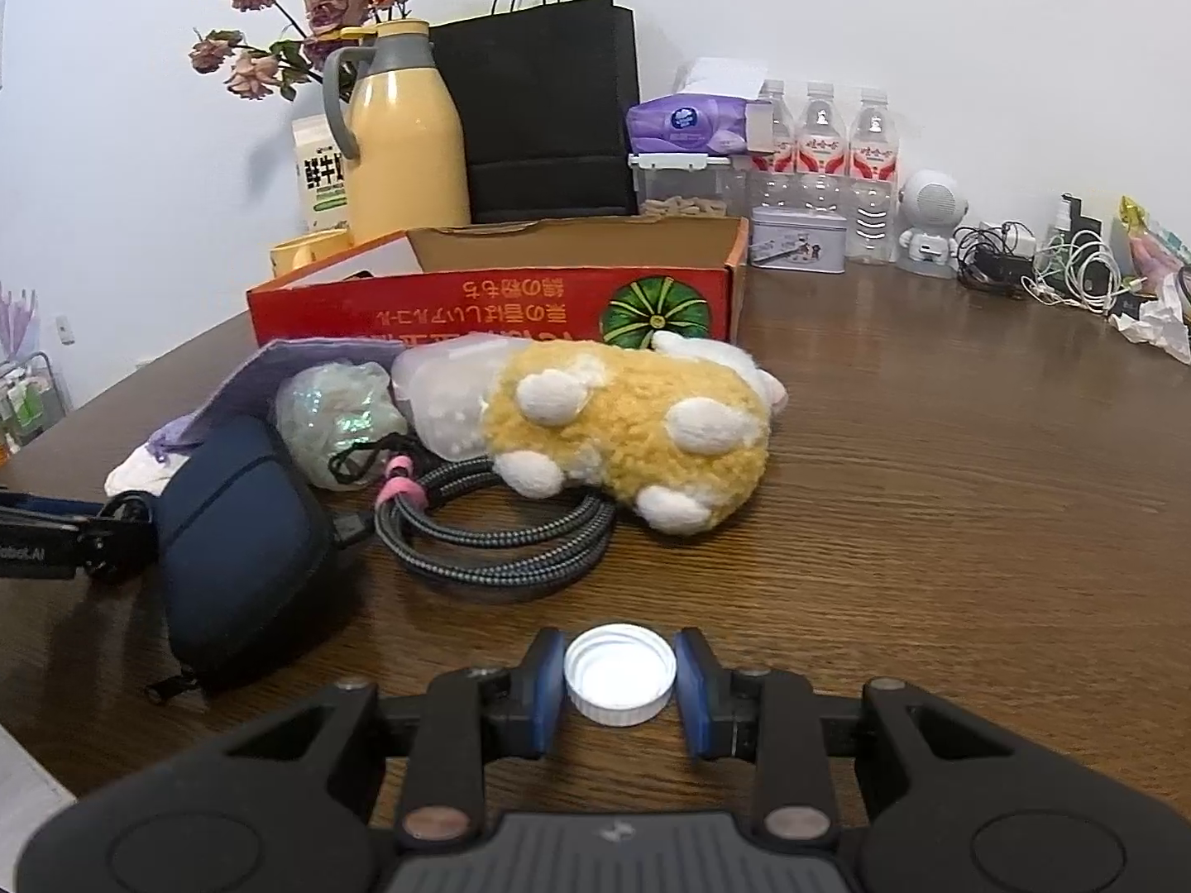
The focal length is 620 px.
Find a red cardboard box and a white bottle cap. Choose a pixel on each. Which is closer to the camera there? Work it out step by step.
Red cardboard box: at (583, 279), depth ≈ 30.9 cm
White bottle cap: at (619, 671), depth ≈ 14.3 cm
Depths: 14.3 < 30.9
Closer to the camera: white bottle cap
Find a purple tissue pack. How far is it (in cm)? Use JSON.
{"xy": [684, 122], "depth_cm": 56.0}
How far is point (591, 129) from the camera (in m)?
0.609
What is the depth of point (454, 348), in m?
0.270
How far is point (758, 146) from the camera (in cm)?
57.1
